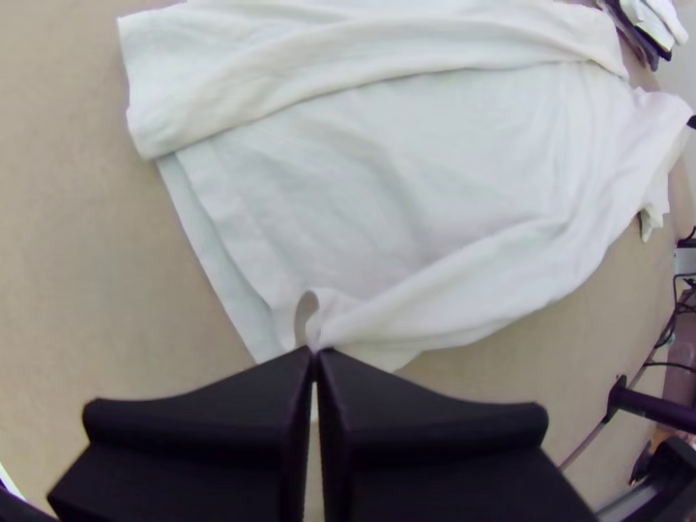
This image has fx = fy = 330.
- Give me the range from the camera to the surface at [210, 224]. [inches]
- 6.7 in or so.
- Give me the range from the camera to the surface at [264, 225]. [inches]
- 7.0 in or so.
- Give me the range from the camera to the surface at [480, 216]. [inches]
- 8.6 in or so.
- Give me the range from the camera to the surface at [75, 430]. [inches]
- 5.4 in or so.
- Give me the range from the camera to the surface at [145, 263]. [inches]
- 6.2 in or so.
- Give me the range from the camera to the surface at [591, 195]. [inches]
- 10.0 in or so.
